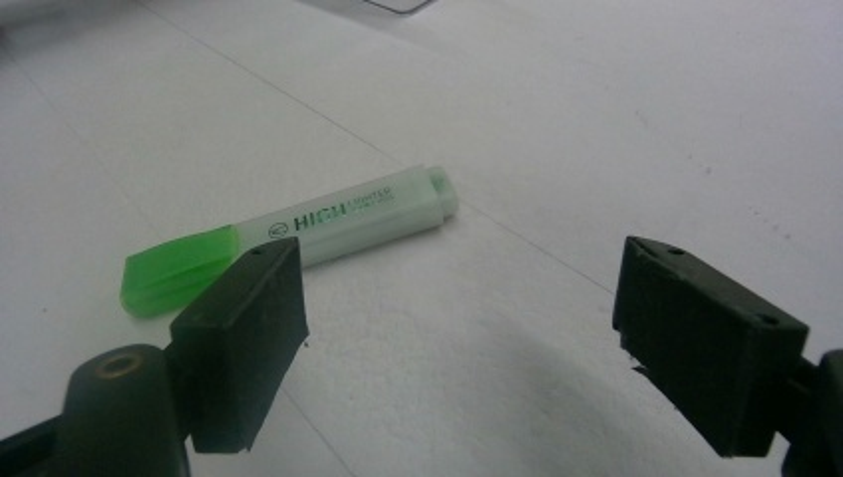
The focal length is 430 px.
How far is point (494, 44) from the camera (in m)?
0.24
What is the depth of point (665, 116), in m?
0.19
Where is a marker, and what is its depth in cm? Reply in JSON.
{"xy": [402, 203], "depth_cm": 15.5}
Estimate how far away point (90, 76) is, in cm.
26.7
